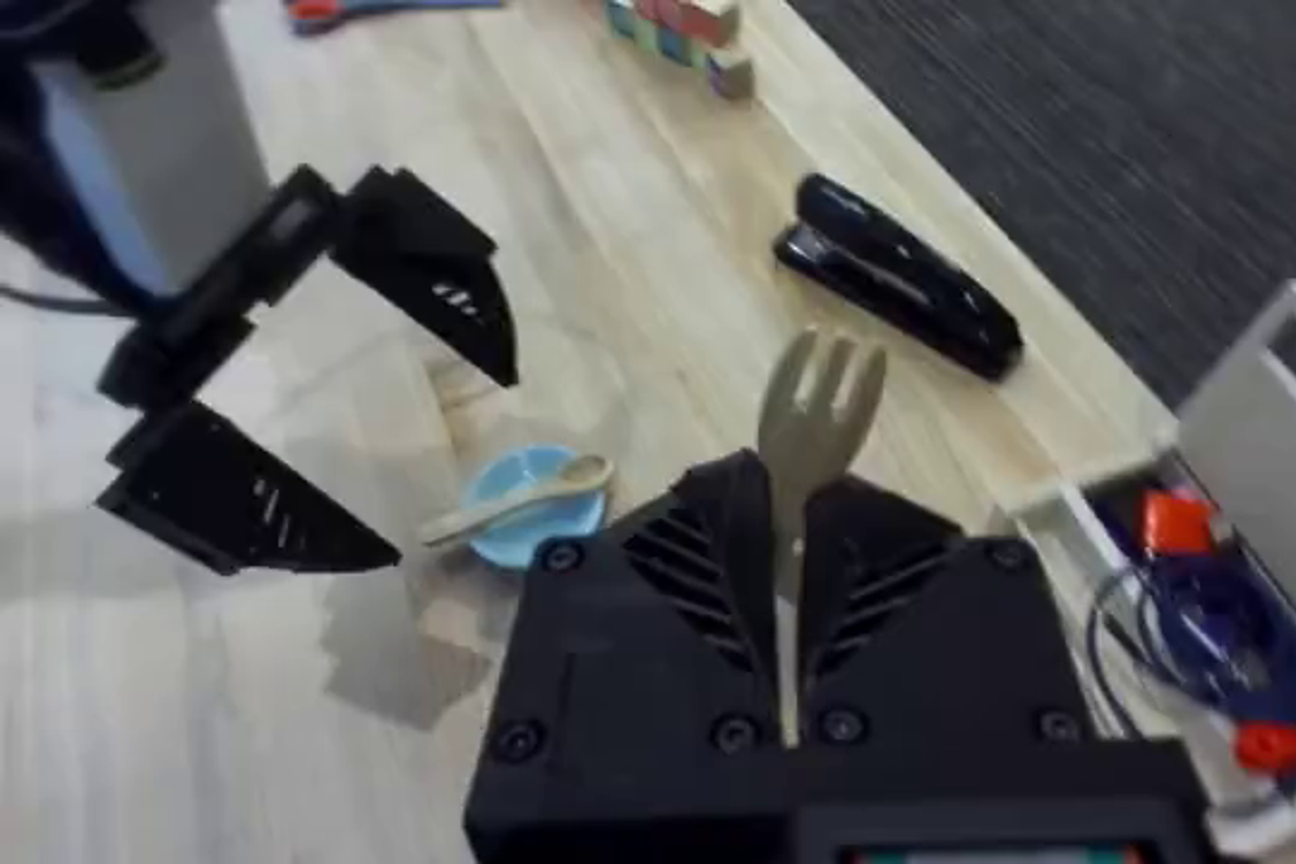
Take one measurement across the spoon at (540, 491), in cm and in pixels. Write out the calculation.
Physical size ≈ 11.0 cm
Edge pixels: (420, 539), (612, 463)
Apparent size = sqrt((612 - 420)^2 + (539 - 463)^2) = 206 px
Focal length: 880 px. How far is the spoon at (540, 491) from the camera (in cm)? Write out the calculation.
Distance = focal length * physical size / apparent size = 880 * 11.0 / 206 = 47.0 cm
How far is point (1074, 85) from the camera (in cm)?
215.9
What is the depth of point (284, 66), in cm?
75.9
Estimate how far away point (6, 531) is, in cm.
50.0
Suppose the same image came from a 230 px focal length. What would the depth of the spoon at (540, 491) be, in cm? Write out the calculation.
Distance = focal length * physical size / apparent size = 230 * 11.0 / 206 = 12.3 cm
